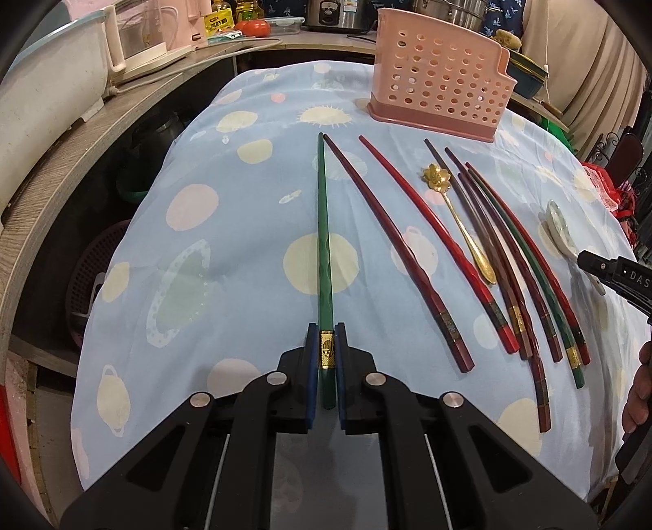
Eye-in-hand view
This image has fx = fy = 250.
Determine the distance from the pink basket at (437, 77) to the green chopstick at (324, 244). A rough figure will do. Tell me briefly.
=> ~24 cm
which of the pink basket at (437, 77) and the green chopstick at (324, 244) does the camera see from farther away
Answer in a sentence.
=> The pink basket, it's more distant.
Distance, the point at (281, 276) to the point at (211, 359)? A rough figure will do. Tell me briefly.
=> Close to 6 cm.
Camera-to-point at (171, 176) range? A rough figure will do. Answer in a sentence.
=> The point at (171, 176) sits about 20 cm away.
